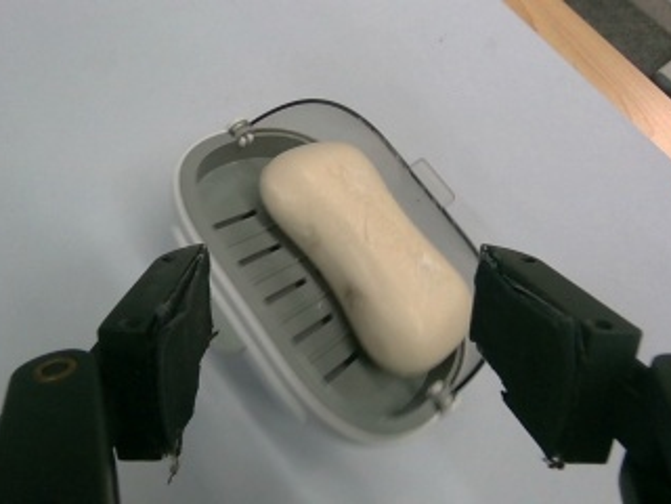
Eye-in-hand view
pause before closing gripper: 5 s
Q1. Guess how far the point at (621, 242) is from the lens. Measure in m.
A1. 0.252 metres

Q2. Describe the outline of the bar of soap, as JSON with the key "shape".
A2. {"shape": "rounded oblong with a narrower waist"}

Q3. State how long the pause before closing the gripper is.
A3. 5 s

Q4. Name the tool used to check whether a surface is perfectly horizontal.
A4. a spirit level

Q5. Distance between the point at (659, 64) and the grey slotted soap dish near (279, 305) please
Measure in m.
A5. 1.699 metres

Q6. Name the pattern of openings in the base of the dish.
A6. a row of parallel slots

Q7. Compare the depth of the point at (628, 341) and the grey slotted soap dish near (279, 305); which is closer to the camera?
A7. the point at (628, 341)

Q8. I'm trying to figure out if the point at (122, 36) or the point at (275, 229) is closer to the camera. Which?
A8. the point at (275, 229)

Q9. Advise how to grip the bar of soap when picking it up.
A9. gently, around its narrow middle

